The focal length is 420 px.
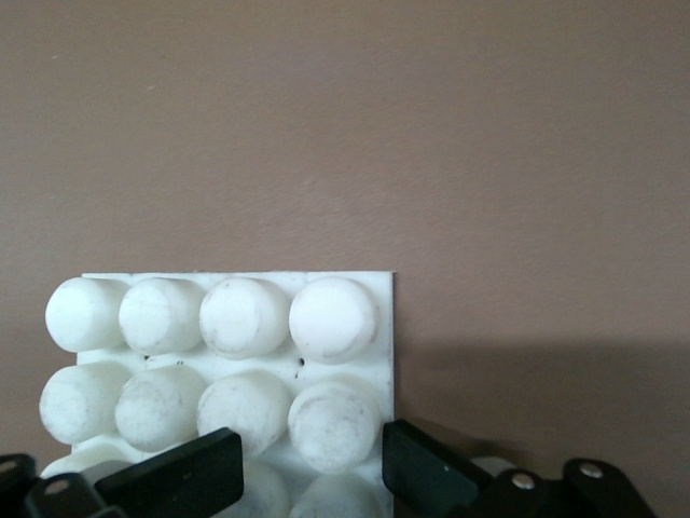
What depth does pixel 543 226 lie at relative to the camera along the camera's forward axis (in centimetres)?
13.5

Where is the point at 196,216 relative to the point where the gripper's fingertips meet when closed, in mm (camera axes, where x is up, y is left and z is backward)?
(77, 49, -2)

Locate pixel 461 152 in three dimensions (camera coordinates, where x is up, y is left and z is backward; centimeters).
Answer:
(3.7, -3.9, -14.4)

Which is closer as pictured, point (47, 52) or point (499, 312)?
point (499, 312)

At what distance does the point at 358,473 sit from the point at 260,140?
12.5cm

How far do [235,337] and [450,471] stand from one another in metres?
0.074

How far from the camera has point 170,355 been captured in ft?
0.496

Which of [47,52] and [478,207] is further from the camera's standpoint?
[47,52]

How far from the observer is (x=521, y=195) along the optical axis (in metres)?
0.138

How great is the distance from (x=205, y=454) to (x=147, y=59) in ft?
0.531

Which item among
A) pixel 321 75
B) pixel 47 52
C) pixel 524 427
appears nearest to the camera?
pixel 524 427

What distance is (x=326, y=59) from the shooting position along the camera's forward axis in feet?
0.524

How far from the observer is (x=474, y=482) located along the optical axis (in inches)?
4.10

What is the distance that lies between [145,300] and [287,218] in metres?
0.057

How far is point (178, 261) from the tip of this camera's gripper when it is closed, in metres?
0.082

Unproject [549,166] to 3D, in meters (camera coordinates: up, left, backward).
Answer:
(0.031, -0.066, -0.137)

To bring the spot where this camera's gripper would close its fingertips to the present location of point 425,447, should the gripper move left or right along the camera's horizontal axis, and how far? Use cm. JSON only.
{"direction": "right", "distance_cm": 3.2}

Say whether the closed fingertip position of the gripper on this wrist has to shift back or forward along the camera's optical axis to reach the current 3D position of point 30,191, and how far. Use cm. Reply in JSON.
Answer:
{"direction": "forward", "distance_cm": 2.4}

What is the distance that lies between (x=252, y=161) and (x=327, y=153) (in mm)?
30

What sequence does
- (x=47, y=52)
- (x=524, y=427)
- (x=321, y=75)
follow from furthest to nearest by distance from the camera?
1. (x=47, y=52)
2. (x=321, y=75)
3. (x=524, y=427)

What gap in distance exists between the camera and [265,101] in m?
0.164

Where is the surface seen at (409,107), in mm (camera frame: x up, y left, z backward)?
(55, -22, -150)

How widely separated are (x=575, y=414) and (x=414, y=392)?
50 millimetres

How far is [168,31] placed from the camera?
178 millimetres

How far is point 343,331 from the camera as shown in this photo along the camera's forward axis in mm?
126

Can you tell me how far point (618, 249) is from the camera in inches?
5.10

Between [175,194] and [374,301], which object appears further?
[175,194]
